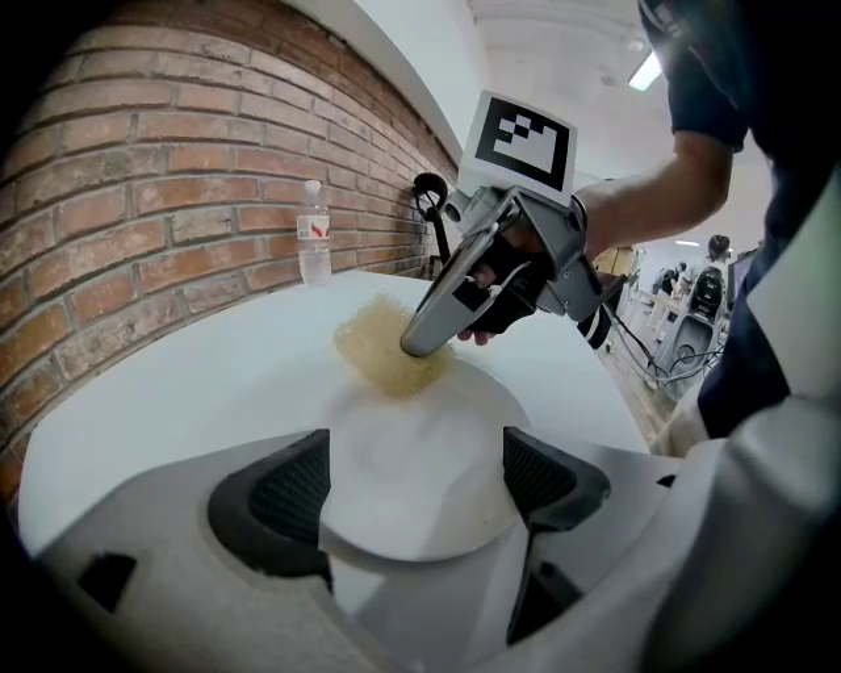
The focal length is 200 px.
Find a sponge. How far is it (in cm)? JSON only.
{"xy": [365, 339], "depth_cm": 15.3}
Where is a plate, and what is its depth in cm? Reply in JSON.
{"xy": [418, 489], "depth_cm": 9.4}
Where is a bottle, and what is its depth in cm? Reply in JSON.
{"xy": [313, 225], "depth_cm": 34.6}
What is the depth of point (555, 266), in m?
0.098
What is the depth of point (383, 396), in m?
0.156
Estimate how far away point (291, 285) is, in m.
0.416
